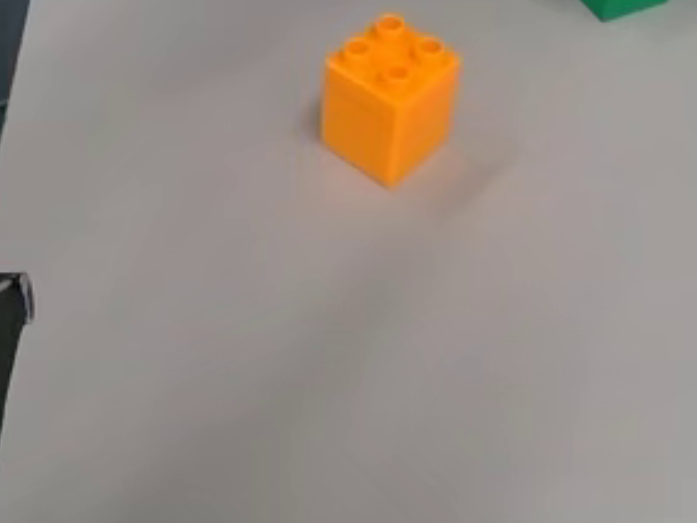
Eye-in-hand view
[request] Could you tell me how far apart point [274, 281] and point [164, 447] really are?
[reply] 6.2cm
[request] Could you tell me how far apart point [390, 26] and point [271, 402] really are?
[reply] 12.4cm
[request] Could you tell me how far apart point [214, 120] and point [683, 35] really are?
[reply] 18.2cm
[request] Please tell me the depth of point [274, 281] as seen from the camera.
[reply] 29.1cm
[request] Please tell me the depth of point [189, 157] as seen from the camera.
[reply] 32.2cm
[request] How much distance separates the camera from point [683, 35]?
[reply] 37.5cm
[request] Looking at this photo, what's the depth of point [271, 402]?
[reply] 26.3cm
[request] Is the distance from the camera to point [214, 120] greater than the distance to point [164, 447]?
[reply] yes
